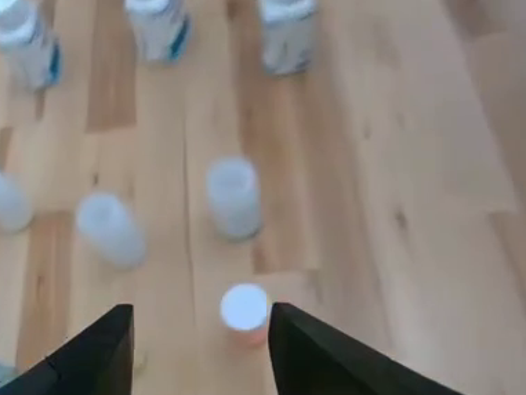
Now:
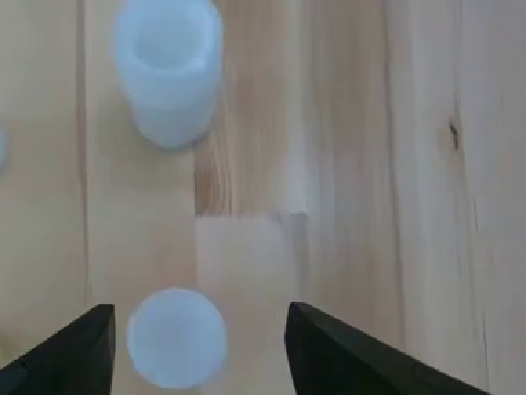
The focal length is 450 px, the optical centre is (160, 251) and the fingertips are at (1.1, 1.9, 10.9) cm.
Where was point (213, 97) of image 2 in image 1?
[256, 208]
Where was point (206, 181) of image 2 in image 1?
[259, 255]
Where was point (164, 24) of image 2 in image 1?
[229, 178]
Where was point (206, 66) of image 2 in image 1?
[249, 192]
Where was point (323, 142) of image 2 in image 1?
[324, 230]
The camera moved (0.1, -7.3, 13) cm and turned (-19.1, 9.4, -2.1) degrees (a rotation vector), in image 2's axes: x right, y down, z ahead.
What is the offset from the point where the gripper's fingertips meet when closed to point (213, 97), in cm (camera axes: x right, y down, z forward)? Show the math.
In image 1: (256, 208)
Lens distortion: small
Corrected for the turn = (256, 208) rotated by (19.1, -9.4, 2.1) degrees = (190, 51)
Disparity in y = 51 - 97 = -46 px
Pixels from centre = 51 - 251 = -200 px
Depth = (focal length * move down - pixels from centre * move ahead) / disparity = (450 * (-7.3) - (-200) * 13) / (-46) = (-3285 - (-2600)) / (-46) = -685 / (-46) = 14.9 cm
Right of the camera = (x - centre x) * depth / focal length = (213 - 160) * 14.9 / 450 = 1.8 cm
Down from the camera = (y - centre y) * depth / focal length = (97 - 251) * 14.9 / 450 = -5.1 cm
From the fingertips = (right, down, depth) - fingertips = (1.8, -5.1, 14.9) - (1.1, 1.9, 10.9) = (0.7, -7.0, 4.0) cm
Between the fingers? no
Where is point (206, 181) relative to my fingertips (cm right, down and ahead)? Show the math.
In image 1: (259, 255)
Lens distortion: small
Corrected for the turn = (259, 255) rotated by (19.1, -9.4, 2.1) degrees = (189, 104)
Disparity in y = 104 - 181 = -77 px
Pixels from centre = 104 - 251 = -147 px
Depth = (focal length * move down - pixels from centre * move ahead) / disparity = (450 * (-7.3) - (-147) * 13) / (-77) = (-3285 - (-1911)) / (-77) = -1374 / (-77) = 17.8 cm
Right of the camera = (x - centre x) * depth / focal length = (206 - 160) * 17.8 / 450 = 1.8 cm
Down from the camera = (y - centre y) * depth / focal length = (181 - 251) * 17.8 / 450 = -2.8 cm
From the fingertips = (right, down, depth) - fingertips = (1.8, -2.8, 17.8) - (1.1, 1.9, 10.9) = (0.7, -4.7, 6.9) cm
Between the fingers? no
